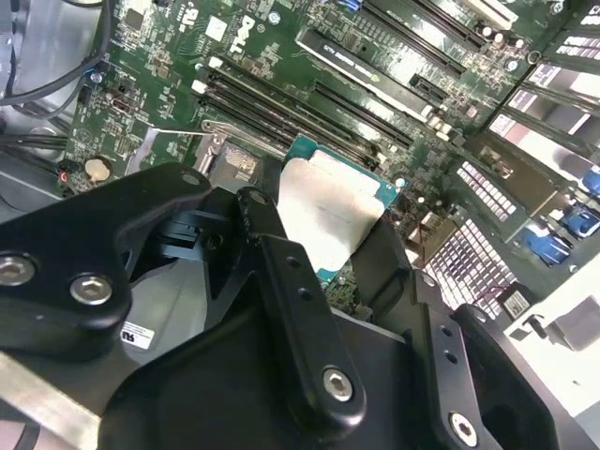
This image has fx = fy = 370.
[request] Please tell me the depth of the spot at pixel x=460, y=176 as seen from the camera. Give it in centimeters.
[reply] Roughly 29.1 cm.
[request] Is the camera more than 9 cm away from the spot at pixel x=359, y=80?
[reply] Yes.
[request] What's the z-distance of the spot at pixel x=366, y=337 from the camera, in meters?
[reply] Roughly 0.087 m.
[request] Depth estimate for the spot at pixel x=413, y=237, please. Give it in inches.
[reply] Roughly 12.8 in.
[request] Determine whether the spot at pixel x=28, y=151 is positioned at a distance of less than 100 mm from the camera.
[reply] No.
